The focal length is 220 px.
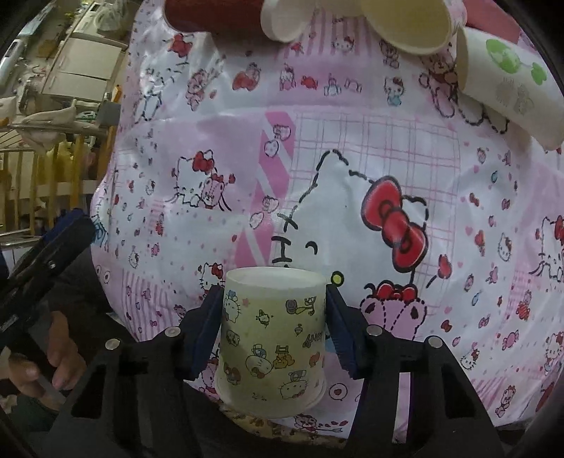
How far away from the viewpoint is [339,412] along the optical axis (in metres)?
0.13

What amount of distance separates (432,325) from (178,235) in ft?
0.69

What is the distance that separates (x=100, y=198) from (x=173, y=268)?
0.24 meters

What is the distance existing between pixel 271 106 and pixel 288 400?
0.19 meters

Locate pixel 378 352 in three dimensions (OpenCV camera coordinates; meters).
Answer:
(0.037, 0.042, 0.062)

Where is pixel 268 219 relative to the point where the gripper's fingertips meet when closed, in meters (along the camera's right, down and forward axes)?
(-0.004, -0.047, 0.021)

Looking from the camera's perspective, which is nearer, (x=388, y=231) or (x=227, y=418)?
(x=388, y=231)

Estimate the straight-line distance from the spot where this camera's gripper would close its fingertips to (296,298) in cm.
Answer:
4.1

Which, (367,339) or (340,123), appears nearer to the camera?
(367,339)

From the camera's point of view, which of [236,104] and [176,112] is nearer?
[236,104]

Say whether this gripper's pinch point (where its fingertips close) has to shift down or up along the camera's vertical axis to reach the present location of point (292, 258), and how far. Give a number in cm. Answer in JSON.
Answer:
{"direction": "up", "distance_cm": 2.1}

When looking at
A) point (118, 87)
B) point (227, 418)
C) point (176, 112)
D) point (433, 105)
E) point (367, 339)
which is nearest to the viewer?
point (367, 339)

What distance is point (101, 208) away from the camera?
0.27 m

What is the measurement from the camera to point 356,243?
0.407 ft

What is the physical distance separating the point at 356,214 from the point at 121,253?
0.25 metres

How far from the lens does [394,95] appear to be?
0.11 meters

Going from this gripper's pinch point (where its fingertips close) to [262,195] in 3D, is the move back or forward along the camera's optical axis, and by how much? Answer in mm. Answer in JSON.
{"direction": "forward", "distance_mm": 29}

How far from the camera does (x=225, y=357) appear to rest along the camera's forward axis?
0.10m

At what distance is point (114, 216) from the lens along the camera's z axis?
0.22 meters

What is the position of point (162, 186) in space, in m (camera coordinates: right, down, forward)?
(-0.115, -0.049, 0.201)

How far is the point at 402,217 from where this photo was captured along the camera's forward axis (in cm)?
11.3

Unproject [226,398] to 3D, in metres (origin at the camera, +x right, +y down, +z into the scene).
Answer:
(-0.024, 0.087, 0.089)

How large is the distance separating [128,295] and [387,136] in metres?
0.29

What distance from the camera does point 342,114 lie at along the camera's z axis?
0.13 meters

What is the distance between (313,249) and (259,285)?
0.05 m

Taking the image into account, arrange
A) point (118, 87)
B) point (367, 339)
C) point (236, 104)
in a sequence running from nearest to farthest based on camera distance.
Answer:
1. point (367, 339)
2. point (236, 104)
3. point (118, 87)

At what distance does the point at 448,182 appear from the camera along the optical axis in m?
0.10
